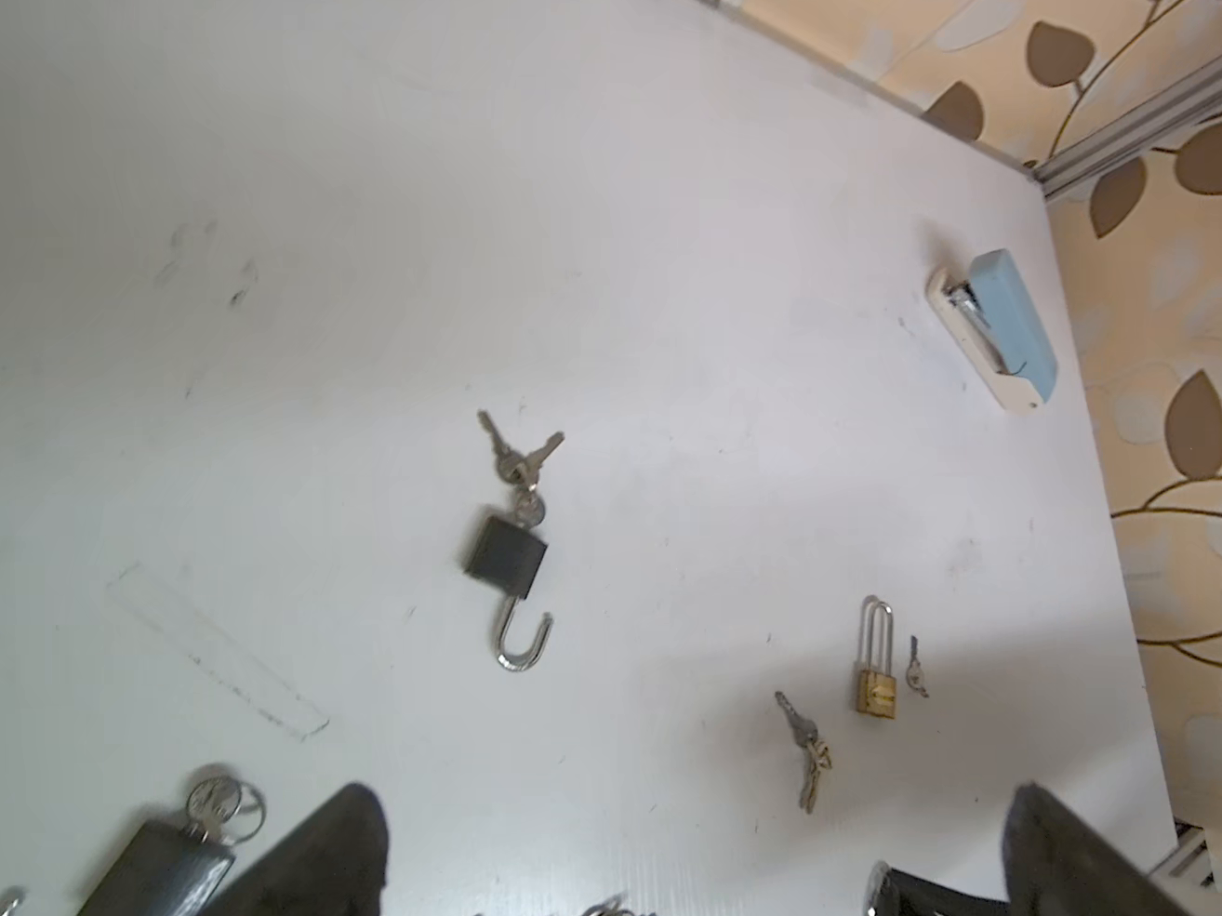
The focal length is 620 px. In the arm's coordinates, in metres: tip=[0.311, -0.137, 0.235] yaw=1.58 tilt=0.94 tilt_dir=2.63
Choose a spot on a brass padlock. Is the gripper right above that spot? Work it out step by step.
Brass padlock: at (876, 695)
Where the gripper would land: (396, 736)
Error right in the image: about 0.291 m
Error up in the image: about 0.012 m
Image right, in the arm's axes = (cos(yaw), sin(yaw)) = (cos(1.58), sin(1.58)) = (-0.009, 1.000)
Image up, in the arm's axes = (-sin(yaw), cos(yaw)) = (-1.000, -0.009)
Move = error right * image right + error up * image up = 0.291 * (-0.009, 1.000) + 0.012 * (-1.000, -0.009) = (-0.015, 0.291) m
New position = tip + move = (0.311, -0.137) + (-0.015, 0.291) = (0.296, 0.154) m
Length of the move = sqrt((-0.015)^2 + 0.291^2) = 0.291 m
Lined up (within 0.02 m)? 0.291 >= 0.02, so no
